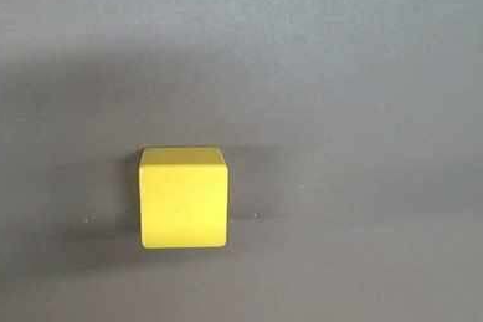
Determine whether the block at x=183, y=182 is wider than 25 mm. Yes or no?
Yes.
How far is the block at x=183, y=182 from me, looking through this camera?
26.6 cm.
